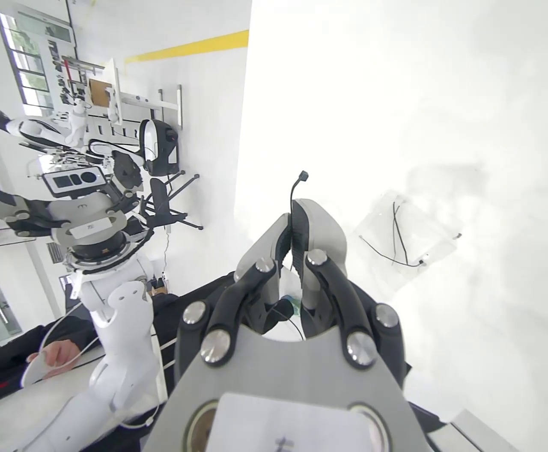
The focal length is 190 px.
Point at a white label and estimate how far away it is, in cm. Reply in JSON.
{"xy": [246, 424], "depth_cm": 4.3}
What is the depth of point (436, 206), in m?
0.240
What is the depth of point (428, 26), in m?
0.220
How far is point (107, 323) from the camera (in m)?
0.346
